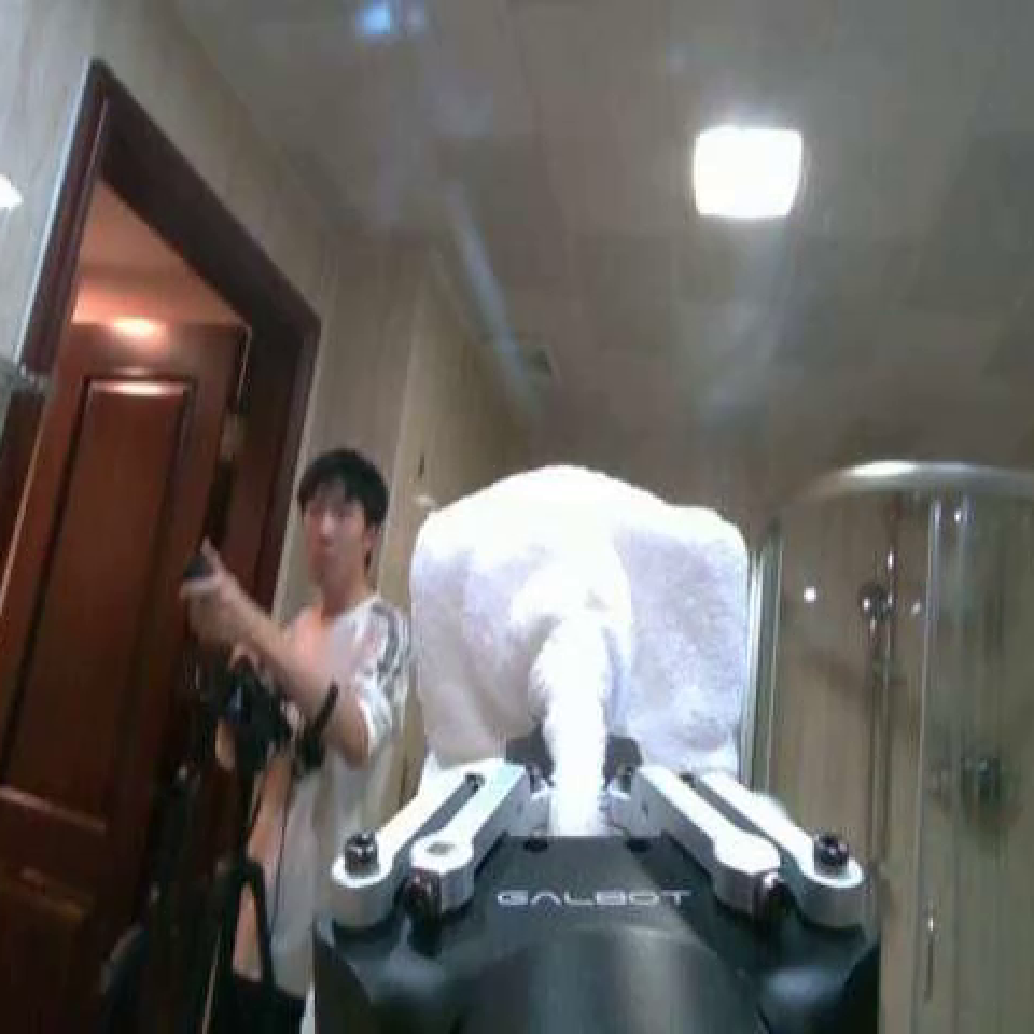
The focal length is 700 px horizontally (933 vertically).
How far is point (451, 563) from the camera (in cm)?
24.2
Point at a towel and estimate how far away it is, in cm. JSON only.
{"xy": [582, 621], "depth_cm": 21.0}
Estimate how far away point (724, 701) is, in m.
0.24
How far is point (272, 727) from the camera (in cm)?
141.1
